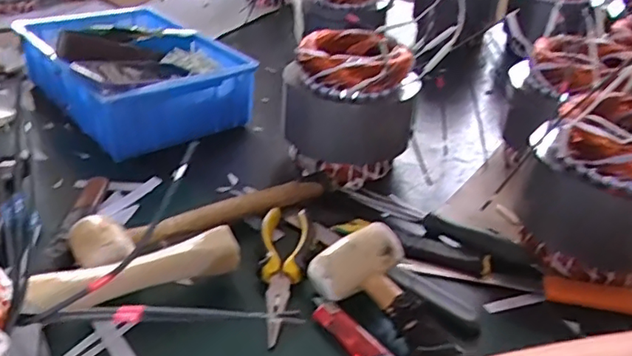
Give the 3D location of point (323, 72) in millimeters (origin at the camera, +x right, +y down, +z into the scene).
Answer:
(8, -114, 602)

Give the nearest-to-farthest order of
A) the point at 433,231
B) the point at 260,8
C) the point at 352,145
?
the point at 433,231, the point at 352,145, the point at 260,8

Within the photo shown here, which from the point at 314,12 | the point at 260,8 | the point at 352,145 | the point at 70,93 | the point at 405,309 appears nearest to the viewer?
the point at 405,309

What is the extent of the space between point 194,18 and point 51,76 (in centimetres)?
56.3

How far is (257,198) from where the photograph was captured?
558 mm

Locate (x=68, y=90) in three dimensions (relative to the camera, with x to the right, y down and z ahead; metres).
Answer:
(-0.307, -0.108, 0.689)

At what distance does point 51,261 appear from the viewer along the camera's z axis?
1.540 ft

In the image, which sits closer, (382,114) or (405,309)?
(405,309)

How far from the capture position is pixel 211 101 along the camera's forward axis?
0.69 meters

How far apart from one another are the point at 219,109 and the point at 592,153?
43.2 cm

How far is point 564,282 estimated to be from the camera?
497 millimetres

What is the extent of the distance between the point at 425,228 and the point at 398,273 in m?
0.09

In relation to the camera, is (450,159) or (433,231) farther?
(450,159)

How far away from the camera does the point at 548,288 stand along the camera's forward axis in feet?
1.62

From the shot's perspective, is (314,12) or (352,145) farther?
(314,12)

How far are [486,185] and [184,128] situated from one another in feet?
1.20

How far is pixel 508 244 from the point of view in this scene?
20.22 inches

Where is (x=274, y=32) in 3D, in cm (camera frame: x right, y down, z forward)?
(-8.2, -28.7, 109.6)

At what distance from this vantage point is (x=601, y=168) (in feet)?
1.51

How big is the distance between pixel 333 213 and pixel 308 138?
0.350 ft

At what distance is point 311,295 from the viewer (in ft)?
1.56

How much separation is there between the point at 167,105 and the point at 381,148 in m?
0.25

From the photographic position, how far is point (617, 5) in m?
1.03
